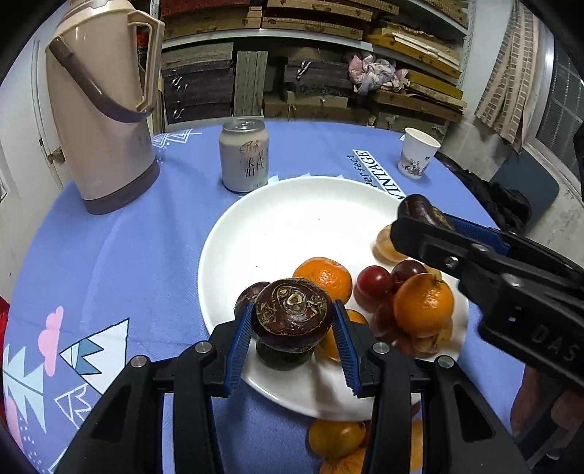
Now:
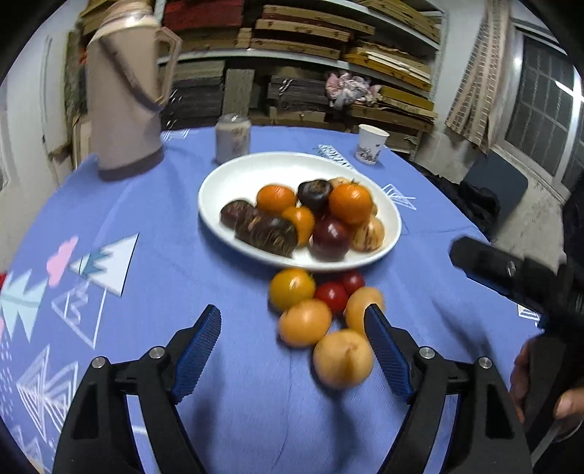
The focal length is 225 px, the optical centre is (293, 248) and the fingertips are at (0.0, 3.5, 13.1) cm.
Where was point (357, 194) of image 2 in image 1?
[434, 299]
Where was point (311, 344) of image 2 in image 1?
out of view
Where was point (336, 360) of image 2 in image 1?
out of view
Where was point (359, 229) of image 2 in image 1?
[426, 339]
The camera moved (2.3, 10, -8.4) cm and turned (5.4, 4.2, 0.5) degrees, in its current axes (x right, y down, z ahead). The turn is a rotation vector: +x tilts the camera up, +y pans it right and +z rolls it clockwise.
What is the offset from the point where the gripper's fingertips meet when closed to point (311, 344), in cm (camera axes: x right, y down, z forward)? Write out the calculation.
Same point in image 1: out of view, so can't triangulate
Depth by eye ≈ 15.4 cm
Right of the camera ≈ 1.3 cm
Down from the camera ≈ 7.1 cm
Offset = (right, down, depth) - fingertips = (1.3, 7.1, 15.4) - (0.0, 3.5, 13.1) = (1.3, 3.6, 2.3) cm
Between the fingers? no
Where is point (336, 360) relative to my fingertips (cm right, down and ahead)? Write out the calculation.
Same point in image 1: out of view, so can't triangulate
Depth by eye ≈ 13.4 cm
Right of the camera ≈ 2.9 cm
Down from the camera ≈ 7.4 cm
Offset = (right, down, depth) - fingertips = (2.9, 7.4, 13.4) - (0.0, 3.5, 13.1) = (2.9, 3.9, 0.3) cm
Between the fingers? no
